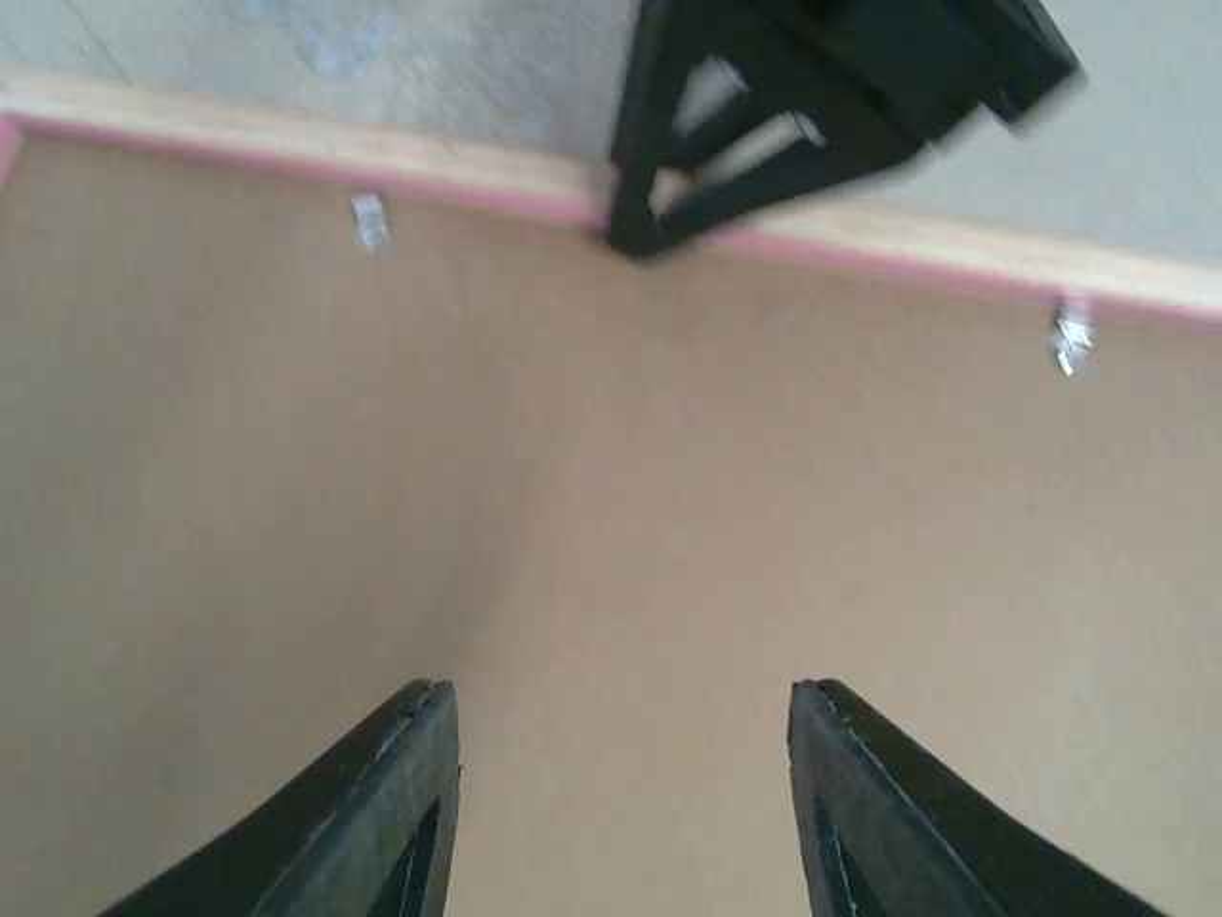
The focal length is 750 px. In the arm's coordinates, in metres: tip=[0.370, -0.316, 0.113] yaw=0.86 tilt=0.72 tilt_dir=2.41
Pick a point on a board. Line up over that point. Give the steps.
Board: pixel (545, 472)
Where the gripper would land: (621, 697)
Error right in the picture ≈ -0.020 m
Error up in the picture ≈ 0.059 m
Picture right, in the arm's axes = (cos(yaw), sin(yaw)) = (cos(0.86), sin(0.86)) = (0.652, 0.758)
Picture up, in the arm's axes = (-sin(yaw), cos(yaw)) = (-0.758, 0.652)
Move = error right × picture right + error up × picture up = -0.020 × (0.652, 0.758) + 0.059 × (-0.758, 0.652) = (-0.058, 0.023) m
Target = tip + move = (0.370, -0.316) + (-0.058, 0.023) = (0.312, -0.293) m
Length of the move = √((-0.058)² + 0.023²) = 0.062 m
Lined up to begin with (within 0.02 m)? 0.062 ≥ 0.02, so no
